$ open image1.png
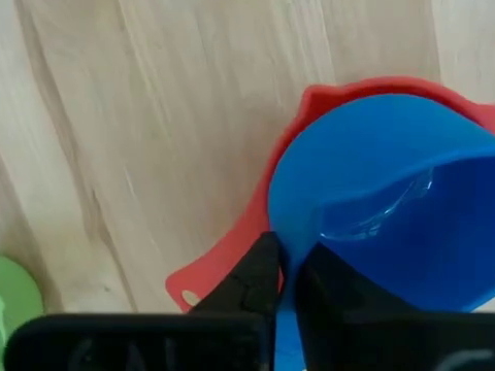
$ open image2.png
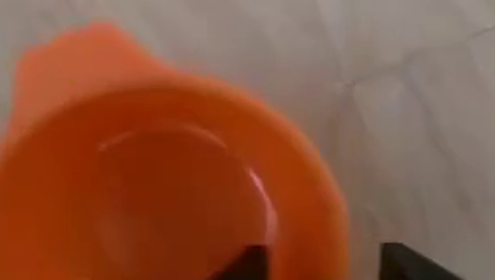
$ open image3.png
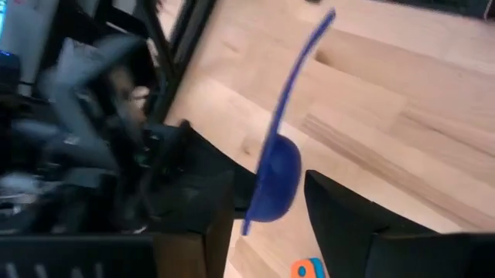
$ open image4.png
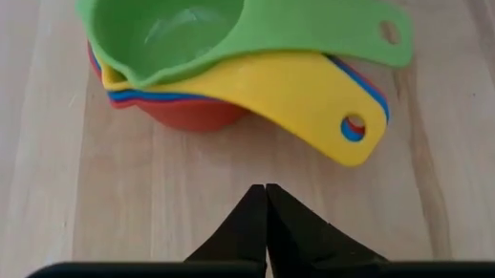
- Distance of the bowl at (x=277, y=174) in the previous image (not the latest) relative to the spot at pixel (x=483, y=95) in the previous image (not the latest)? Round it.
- 9 inches
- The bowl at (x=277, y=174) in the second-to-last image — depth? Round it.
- 5 inches
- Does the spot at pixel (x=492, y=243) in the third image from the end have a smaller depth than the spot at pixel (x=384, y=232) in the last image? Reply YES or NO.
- YES
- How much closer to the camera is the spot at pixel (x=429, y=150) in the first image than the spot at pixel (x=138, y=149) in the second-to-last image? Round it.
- 3 inches
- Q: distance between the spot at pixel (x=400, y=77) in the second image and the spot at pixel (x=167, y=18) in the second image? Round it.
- 2 inches
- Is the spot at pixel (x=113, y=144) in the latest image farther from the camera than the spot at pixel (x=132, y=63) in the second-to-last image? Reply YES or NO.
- YES
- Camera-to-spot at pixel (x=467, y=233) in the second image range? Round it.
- 5 inches
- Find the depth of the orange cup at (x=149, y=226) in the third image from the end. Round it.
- 4 inches
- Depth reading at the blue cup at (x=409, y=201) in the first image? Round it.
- 6 inches
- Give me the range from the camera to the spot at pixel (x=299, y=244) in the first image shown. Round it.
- 3 inches
